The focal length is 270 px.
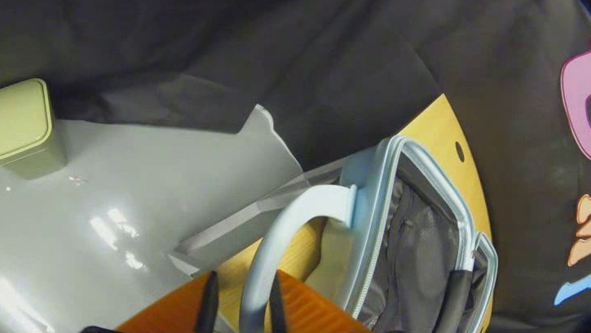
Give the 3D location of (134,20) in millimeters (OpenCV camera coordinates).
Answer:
(-250, -277, 303)

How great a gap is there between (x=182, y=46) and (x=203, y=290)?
20.98 inches

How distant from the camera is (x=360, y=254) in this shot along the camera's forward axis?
0.131 meters

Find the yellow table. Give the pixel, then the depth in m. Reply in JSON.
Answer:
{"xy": [447, 133], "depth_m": 0.515}

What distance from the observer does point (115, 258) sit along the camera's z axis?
0.591 metres

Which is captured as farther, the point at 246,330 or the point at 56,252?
the point at 56,252

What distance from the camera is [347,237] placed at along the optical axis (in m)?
0.145

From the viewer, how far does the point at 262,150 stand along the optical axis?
3.271 feet

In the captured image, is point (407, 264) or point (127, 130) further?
point (127, 130)

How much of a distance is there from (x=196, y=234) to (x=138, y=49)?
0.637 meters

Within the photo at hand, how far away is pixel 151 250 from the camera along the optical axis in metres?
0.666

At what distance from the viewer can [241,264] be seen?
5.57 inches

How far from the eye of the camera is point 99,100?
1.661 ft

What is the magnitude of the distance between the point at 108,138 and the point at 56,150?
227mm

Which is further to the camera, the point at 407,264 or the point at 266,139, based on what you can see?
the point at 266,139

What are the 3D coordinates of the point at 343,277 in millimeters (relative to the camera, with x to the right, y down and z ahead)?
(28, 68, 129)

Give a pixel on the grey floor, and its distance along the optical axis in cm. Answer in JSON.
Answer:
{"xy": [55, 239], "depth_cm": 48.9}

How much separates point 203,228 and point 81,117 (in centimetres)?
55.4

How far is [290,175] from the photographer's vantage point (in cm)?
104.3
